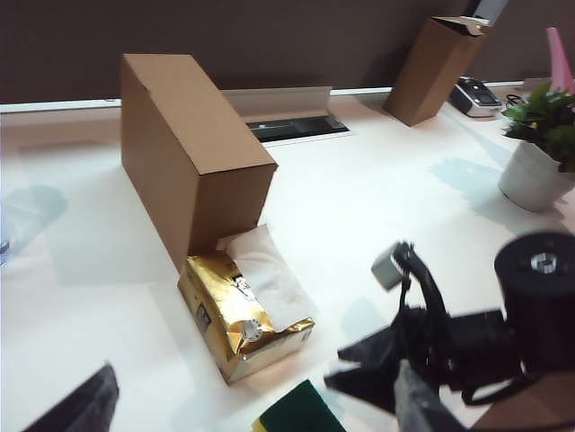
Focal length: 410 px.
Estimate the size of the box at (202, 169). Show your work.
True size ≈ 25.8 cm
Endpoints: (142, 54), (235, 233)
Size in the image = √((235 − 142)² + (233 − 54)²) = 202 px
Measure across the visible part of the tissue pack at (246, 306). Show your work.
True size ≈ 14.0 cm
Endpoints: (219, 251), (274, 362)
Size in the image = √((274 − 219)² + (362 − 251)²) = 124 px
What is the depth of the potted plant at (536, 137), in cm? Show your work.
True size ≈ 26.4 cm
Endpoints: (536, 88), (536, 211)
Size in the image = 211 − 88 = 123 px
Distance = focal length × true size ÷ size in the image = 410 × 26.4 ÷ 123 = 88.0 cm
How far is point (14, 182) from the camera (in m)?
0.54
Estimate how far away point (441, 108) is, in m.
1.24
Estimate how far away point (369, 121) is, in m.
1.01
